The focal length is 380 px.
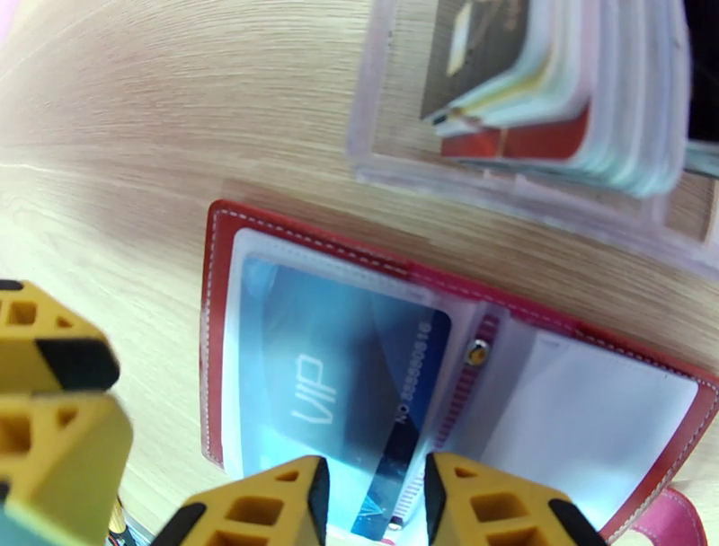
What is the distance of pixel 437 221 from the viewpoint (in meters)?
0.086

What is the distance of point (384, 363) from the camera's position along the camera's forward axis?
3.46 inches

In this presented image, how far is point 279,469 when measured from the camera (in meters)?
0.078

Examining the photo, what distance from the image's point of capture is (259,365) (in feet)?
0.332

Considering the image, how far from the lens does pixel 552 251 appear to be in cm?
7.9

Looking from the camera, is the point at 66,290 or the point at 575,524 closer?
the point at 575,524

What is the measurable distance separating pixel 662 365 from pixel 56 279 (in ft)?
0.904

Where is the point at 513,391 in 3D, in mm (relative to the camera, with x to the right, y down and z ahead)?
(33, 26, 82)

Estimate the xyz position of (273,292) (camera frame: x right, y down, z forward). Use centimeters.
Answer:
(-2.5, 0.3, 9.4)

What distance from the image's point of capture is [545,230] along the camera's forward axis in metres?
0.078

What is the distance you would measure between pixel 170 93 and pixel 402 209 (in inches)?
3.52

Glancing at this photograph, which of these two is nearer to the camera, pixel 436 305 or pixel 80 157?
pixel 436 305

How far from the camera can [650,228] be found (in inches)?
2.70

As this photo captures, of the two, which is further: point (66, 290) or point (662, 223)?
point (66, 290)

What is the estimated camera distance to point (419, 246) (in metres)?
0.088

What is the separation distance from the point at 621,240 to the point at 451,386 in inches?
2.09

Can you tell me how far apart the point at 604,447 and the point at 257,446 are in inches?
4.12

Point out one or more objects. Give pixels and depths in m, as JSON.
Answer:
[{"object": "open red wallet", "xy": [215, 360], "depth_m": 0.109}, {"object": "blue card", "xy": [341, 377], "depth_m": 0.092}]
